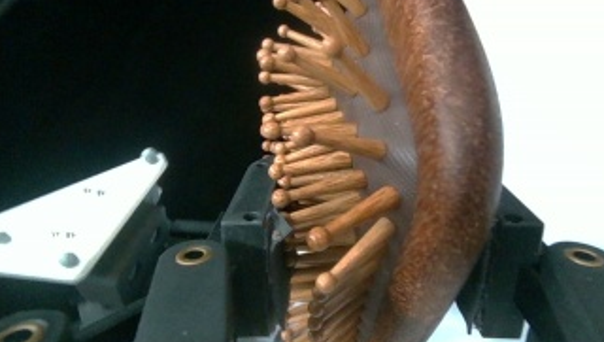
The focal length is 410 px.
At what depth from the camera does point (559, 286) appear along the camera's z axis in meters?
0.07

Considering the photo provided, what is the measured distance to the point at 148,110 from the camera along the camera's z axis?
3.542 ft

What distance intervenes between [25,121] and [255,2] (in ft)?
2.08

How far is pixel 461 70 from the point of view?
0.191ft

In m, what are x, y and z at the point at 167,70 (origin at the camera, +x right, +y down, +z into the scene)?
(-0.346, -0.258, 1.069)

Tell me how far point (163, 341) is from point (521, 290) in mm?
64

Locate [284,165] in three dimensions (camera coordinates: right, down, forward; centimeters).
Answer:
(-0.4, -0.1, 9.2)

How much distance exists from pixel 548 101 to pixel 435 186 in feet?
0.95

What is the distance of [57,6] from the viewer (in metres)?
0.91

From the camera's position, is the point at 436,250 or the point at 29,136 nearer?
the point at 436,250

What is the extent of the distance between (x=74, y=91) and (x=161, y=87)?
0.20 metres

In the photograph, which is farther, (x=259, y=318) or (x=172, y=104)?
(x=172, y=104)

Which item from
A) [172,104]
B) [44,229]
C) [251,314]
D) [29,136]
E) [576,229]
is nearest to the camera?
[251,314]

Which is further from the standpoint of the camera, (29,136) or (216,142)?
(216,142)

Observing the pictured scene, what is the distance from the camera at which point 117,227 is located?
0.16m

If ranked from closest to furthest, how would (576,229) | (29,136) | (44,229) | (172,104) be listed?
1. (44,229)
2. (576,229)
3. (29,136)
4. (172,104)

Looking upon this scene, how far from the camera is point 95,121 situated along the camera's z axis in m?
1.03

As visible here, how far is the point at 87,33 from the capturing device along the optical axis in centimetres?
95.6

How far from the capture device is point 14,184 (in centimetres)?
99.6

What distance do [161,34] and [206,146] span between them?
317mm

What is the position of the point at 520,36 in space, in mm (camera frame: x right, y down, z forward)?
(192, -118, 348)

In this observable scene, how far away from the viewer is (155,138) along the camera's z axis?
111.1 centimetres

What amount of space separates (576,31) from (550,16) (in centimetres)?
3.5
